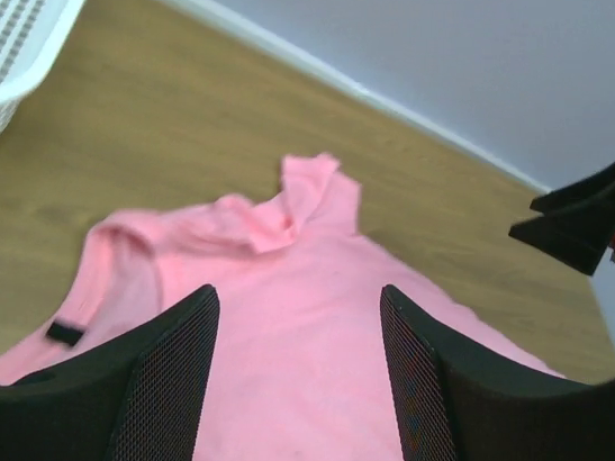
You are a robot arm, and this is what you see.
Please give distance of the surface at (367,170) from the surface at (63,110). 354mm
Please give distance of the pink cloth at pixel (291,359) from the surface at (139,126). 258mm
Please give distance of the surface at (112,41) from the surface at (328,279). 326mm
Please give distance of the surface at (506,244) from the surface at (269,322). 474mm
